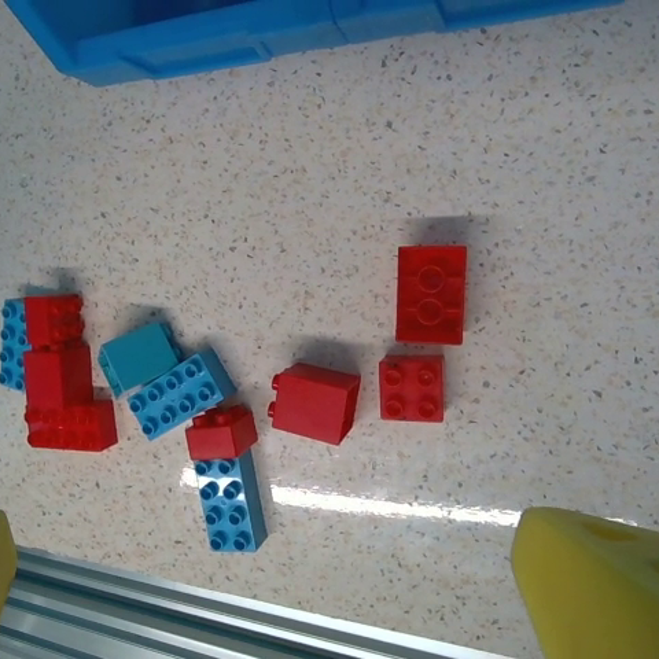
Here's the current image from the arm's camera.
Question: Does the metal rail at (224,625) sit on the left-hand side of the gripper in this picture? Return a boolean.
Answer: True

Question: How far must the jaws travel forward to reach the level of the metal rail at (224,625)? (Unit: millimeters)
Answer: That'd be 173 mm.

